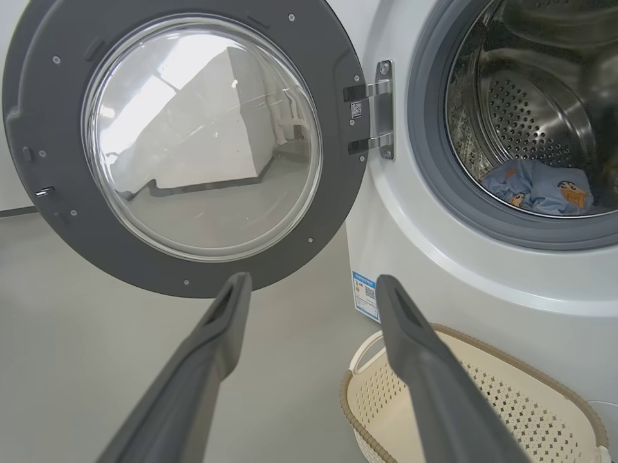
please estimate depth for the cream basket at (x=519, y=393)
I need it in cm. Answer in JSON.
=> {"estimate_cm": 41.5}
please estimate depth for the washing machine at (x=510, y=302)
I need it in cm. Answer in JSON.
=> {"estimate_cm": 40.2}
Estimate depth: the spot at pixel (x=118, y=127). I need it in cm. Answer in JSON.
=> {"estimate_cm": 31.1}
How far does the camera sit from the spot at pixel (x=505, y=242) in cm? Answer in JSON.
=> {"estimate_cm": 39.9}
